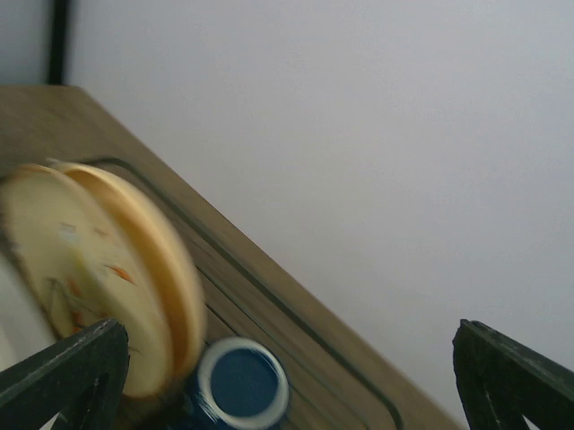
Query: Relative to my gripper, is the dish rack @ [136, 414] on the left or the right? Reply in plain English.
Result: I'd say left.
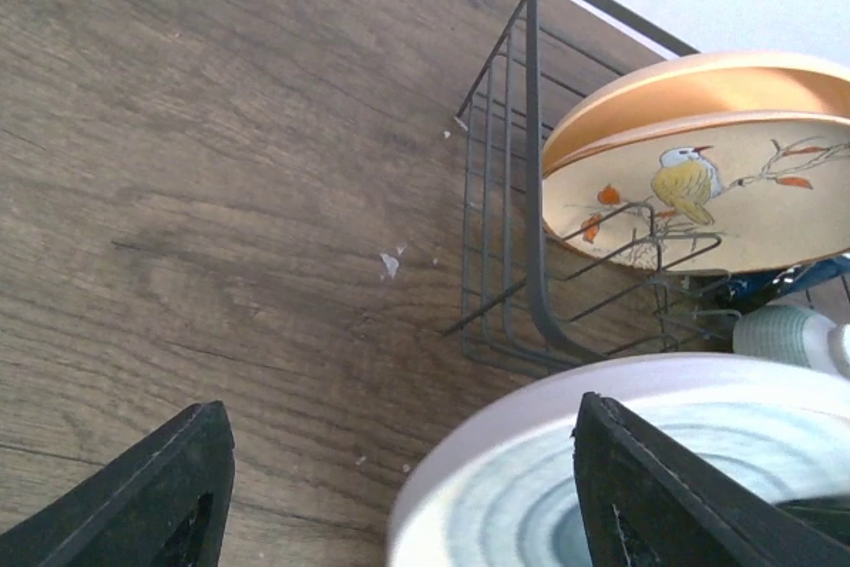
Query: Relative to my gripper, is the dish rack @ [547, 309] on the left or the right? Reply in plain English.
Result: I'd say right.
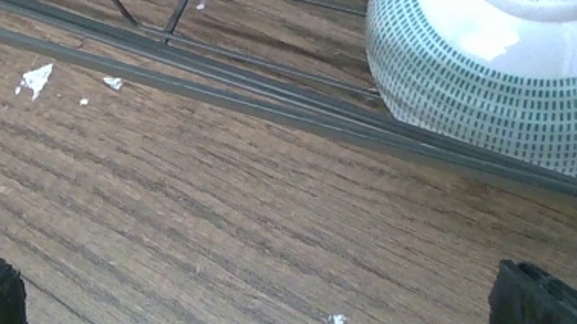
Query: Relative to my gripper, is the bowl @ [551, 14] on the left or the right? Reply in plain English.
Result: I'd say right.
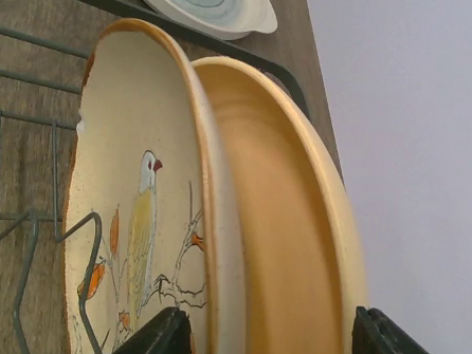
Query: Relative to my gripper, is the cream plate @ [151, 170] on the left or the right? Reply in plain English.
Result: I'd say left.
